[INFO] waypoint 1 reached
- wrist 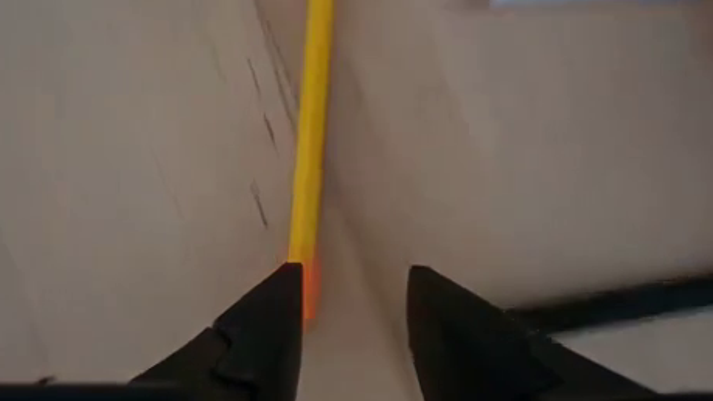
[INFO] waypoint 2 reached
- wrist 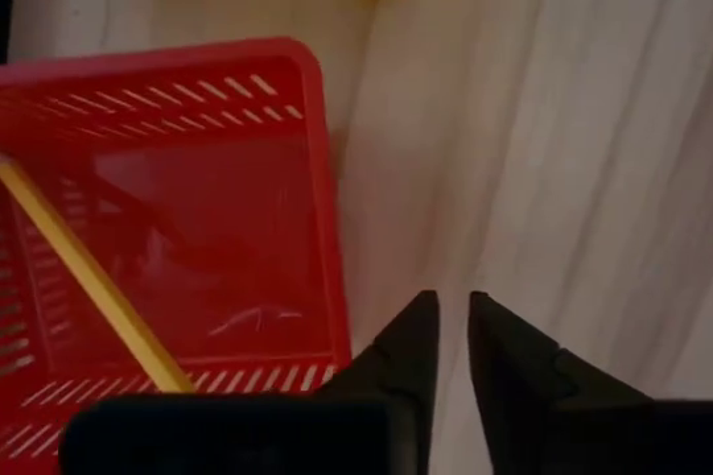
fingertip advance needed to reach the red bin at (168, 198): 0.056 meters
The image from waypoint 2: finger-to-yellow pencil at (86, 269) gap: 0.106 meters
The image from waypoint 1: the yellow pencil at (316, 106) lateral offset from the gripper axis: 0.011 meters to the left
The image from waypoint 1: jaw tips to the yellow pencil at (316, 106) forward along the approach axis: 0.053 meters
